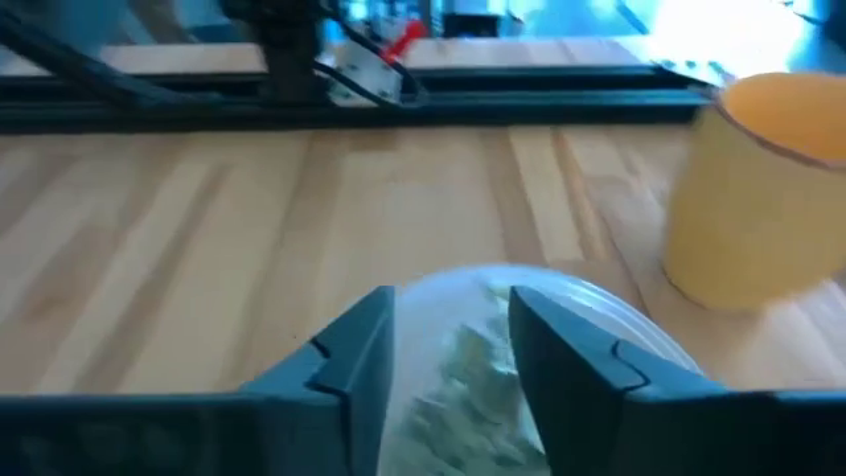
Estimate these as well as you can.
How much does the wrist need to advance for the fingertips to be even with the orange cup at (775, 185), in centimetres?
About 6.7 centimetres.

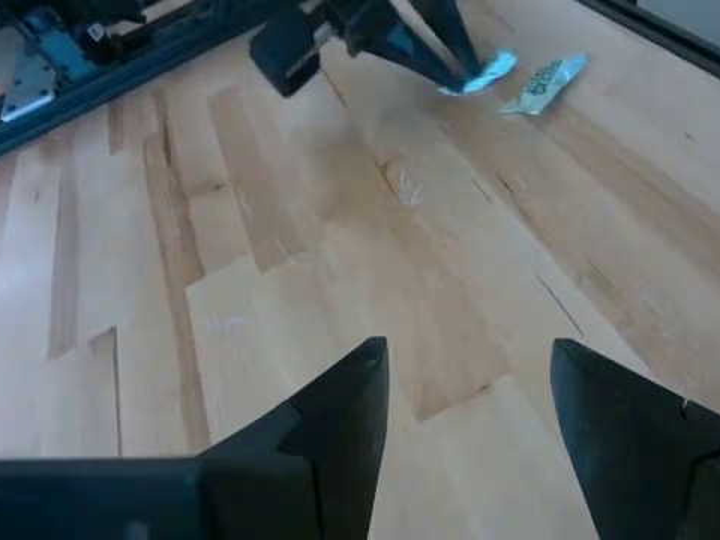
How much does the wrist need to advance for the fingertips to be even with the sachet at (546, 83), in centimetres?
About 21.0 centimetres.

